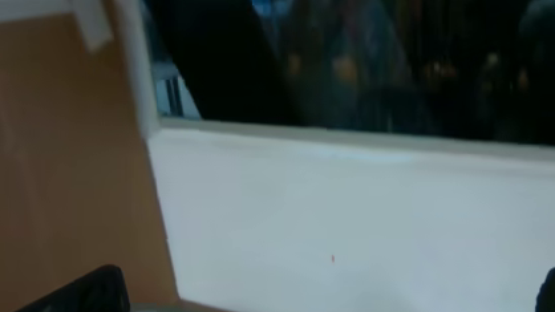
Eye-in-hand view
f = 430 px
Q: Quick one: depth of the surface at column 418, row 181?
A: 23.0 in
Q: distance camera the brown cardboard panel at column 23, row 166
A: 23.8 in
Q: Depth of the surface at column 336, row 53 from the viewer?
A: 24.9 in
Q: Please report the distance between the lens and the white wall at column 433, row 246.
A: 23.9 in
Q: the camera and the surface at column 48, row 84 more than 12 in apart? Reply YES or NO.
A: YES
